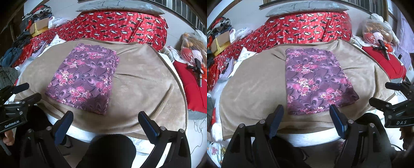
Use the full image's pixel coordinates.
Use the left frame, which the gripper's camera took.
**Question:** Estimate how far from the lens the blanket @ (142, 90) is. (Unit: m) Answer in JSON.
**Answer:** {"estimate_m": 0.246}

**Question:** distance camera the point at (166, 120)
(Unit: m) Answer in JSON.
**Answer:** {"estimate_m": 0.179}

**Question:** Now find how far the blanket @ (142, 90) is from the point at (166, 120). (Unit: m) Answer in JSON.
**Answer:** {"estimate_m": 0.135}

